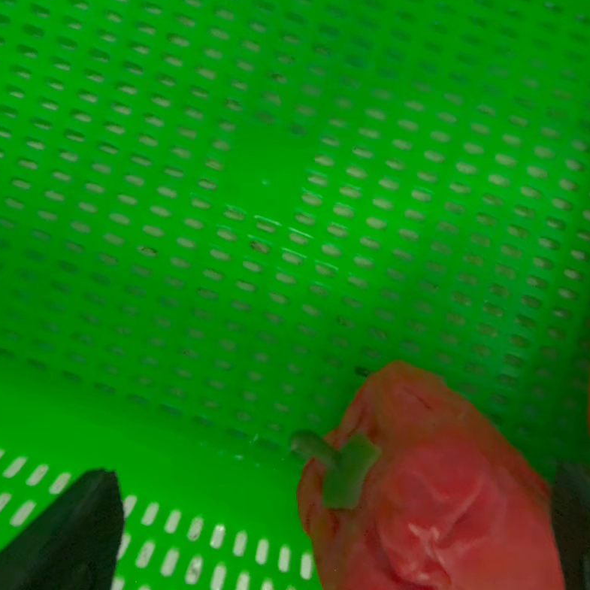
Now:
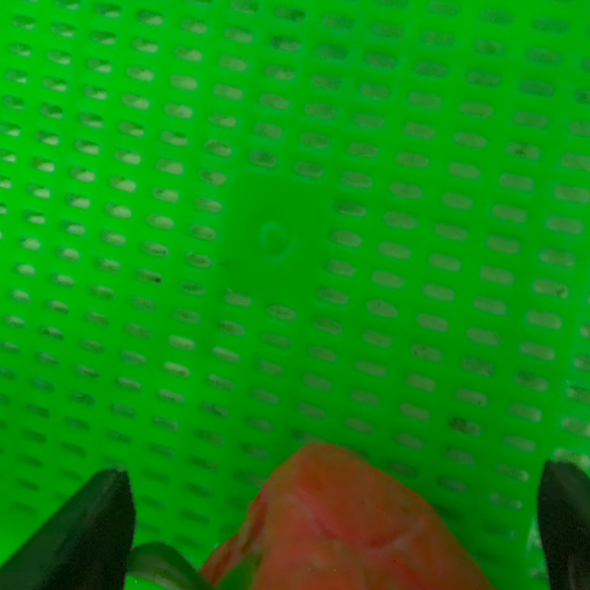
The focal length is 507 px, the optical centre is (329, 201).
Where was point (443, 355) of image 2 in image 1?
[374, 266]
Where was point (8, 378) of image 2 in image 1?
[35, 260]
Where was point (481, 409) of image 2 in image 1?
[395, 304]
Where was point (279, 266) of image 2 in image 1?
[268, 194]
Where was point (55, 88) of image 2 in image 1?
[105, 38]
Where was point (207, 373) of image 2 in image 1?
[203, 267]
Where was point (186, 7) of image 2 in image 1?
out of view
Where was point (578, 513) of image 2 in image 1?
on the gripper
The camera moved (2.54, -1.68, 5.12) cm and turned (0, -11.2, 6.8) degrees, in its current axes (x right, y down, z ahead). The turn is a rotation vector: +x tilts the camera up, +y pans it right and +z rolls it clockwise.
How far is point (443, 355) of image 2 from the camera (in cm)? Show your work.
Same point in image 1: (374, 266)
Lens distortion: small, but non-square pixels can throw off triangulation
Estimated depth ≈ 12.0 cm
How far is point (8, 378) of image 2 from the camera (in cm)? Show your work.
Same point in image 1: (35, 260)
Lens distortion: small, but non-square pixels can throw off triangulation
Estimated depth ≈ 13.9 cm
